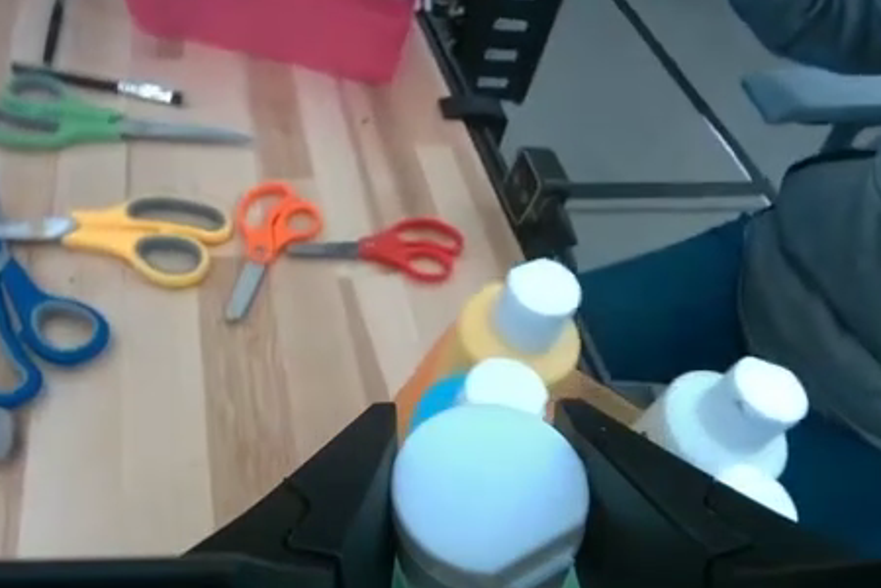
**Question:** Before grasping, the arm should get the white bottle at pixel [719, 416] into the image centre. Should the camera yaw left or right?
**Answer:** Right

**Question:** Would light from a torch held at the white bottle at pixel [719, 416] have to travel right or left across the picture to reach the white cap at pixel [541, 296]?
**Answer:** Left

